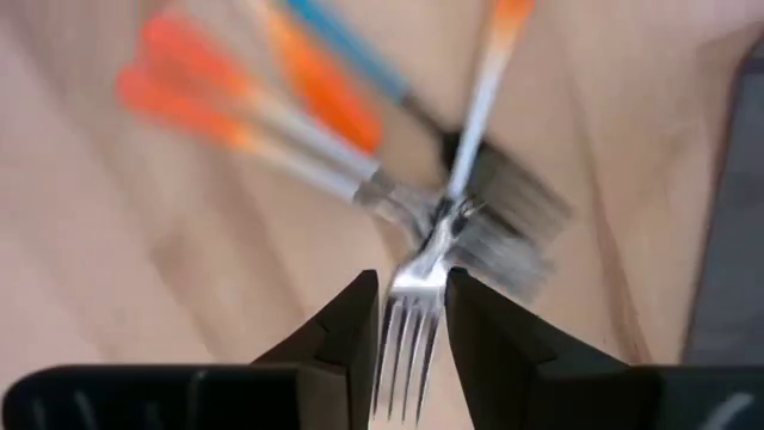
Question: If you index the photo as a matrix with rows counted from the top, does the silver fork at pixel (420, 276) sit in a later row than the blue handle at pixel (340, 41)?
Answer: yes

Question: Suppose the gripper picks items starting from the bottom of the frame and working up. Which of the silver fork at pixel (420, 276) or the blue handle at pixel (340, 41) does it pick second?
Answer: the blue handle

